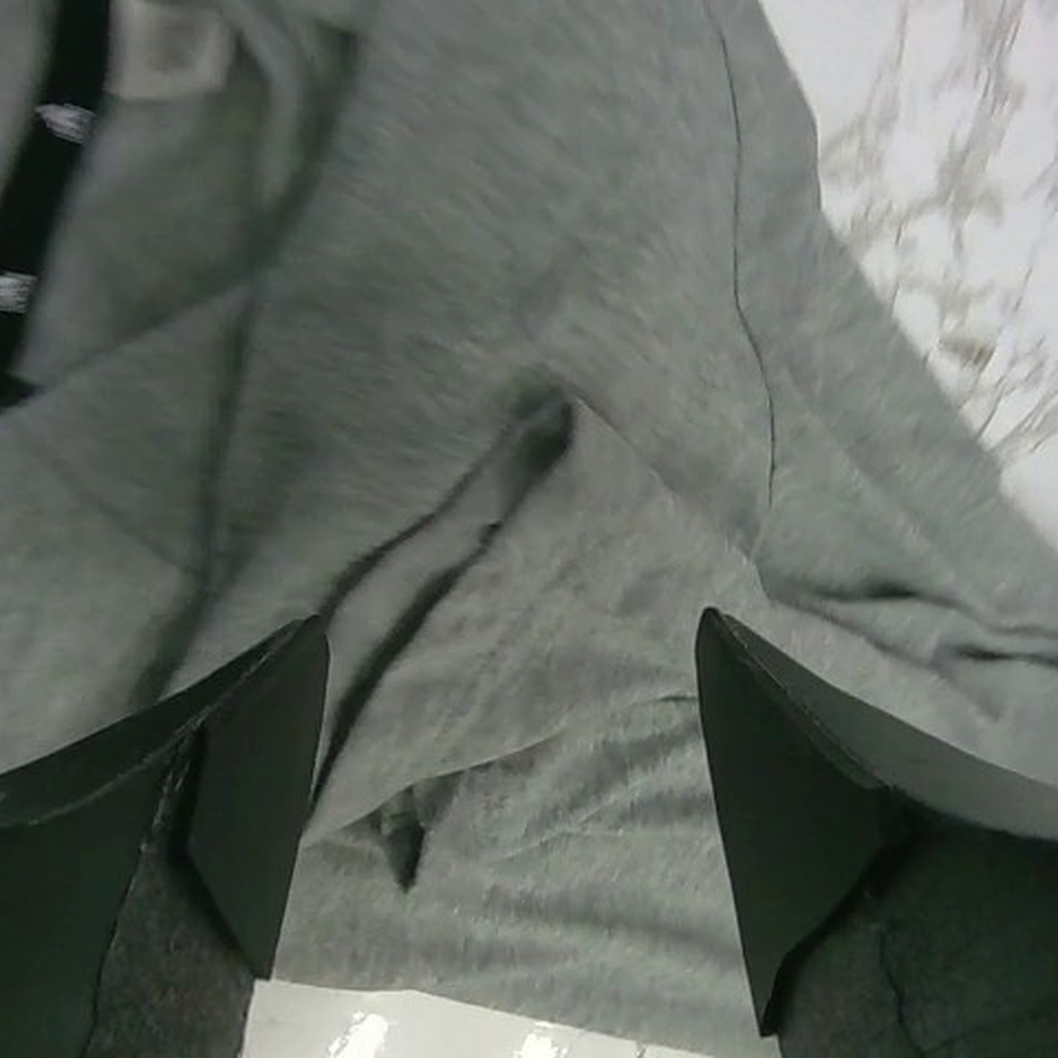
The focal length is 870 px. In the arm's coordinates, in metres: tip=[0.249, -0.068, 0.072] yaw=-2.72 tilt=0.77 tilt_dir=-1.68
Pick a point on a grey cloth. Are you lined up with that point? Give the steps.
Grey cloth: at (325, 270)
Where the gripper would land if lowered vertically: (393, 556)
Error right in the image ~ -0.013 m
Error up in the image ~ 0.065 m
Image right, in the arm's axes = (cos(yaw), sin(yaw)) = (cos(-2.72), sin(-2.72)) = (-0.912, -0.409)
Image up, in the arm's axes = (-sin(yaw), cos(yaw)) = (0.409, -0.912)
Move = error right * image right + error up * image up = -0.013 * (-0.912, -0.409) + 0.065 * (0.409, -0.912) = (0.038, -0.054) m
New position = tip + move = (0.249, -0.068) + (0.038, -0.054) = (0.287, -0.122) m
Length of the move = sqrt(0.038**2 + (-0.054)**2) = 0.066 m
Lined up (within 0.02 m)? 0.066 >= 0.02, so no
